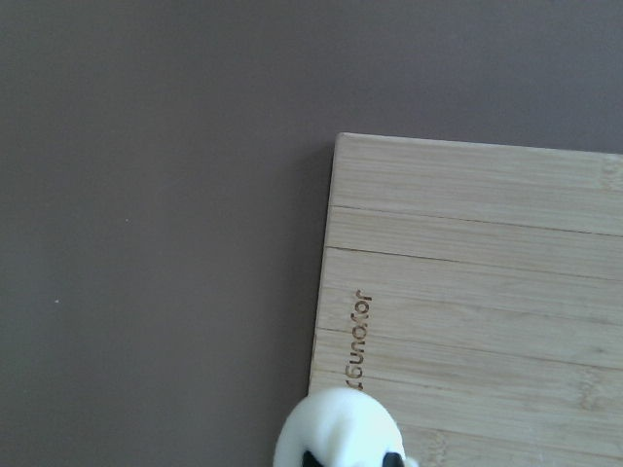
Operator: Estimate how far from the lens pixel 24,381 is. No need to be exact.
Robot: 287 mm
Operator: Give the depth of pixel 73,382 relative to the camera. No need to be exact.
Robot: 283 mm
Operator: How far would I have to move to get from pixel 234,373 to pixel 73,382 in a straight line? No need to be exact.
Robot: 105 mm
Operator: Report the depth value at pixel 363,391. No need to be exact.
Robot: 242 mm
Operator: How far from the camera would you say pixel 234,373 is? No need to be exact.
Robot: 270 mm
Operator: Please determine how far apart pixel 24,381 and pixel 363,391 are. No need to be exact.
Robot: 217 mm
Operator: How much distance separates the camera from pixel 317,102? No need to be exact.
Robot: 265 mm
